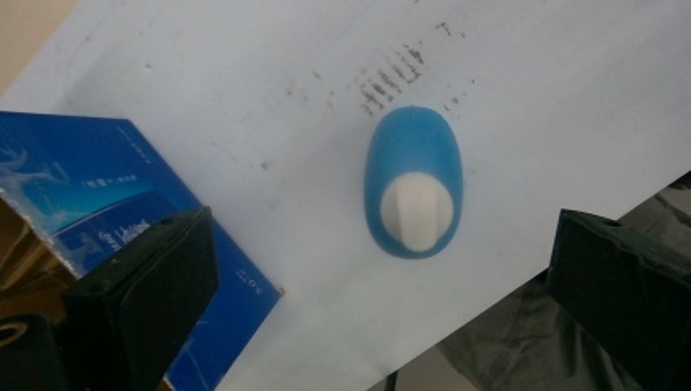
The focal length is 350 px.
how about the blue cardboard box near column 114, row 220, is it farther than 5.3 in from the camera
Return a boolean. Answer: true
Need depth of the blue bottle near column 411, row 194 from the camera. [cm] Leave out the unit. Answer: 15.7
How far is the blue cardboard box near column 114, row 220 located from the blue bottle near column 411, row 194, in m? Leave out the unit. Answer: 0.229
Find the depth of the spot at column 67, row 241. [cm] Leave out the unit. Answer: 22.0
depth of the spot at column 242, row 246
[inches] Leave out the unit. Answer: 14.8
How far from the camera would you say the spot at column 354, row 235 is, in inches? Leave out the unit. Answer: 14.2
